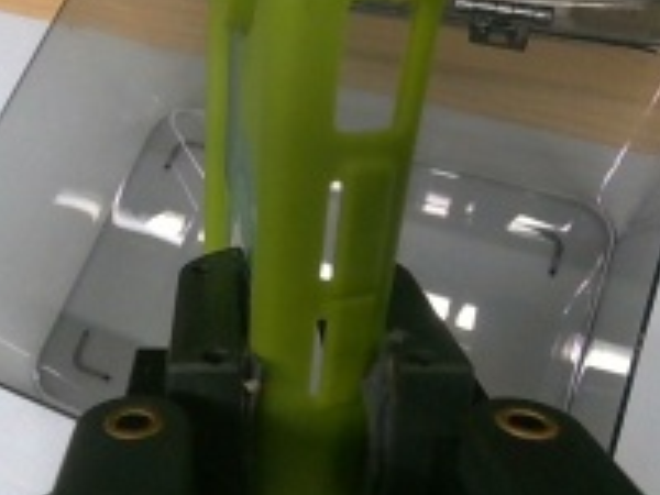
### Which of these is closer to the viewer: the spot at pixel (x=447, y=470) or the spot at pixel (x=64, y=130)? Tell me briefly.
The spot at pixel (x=447, y=470), by the look of it.

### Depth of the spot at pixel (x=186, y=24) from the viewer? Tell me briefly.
Depth: 0.307 m.

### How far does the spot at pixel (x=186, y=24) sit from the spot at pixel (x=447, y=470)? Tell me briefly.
Roughly 0.267 m.

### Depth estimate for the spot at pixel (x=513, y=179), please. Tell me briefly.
0.334 m, roughly.

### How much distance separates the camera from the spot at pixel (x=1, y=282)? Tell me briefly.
It's about 0.283 m away.

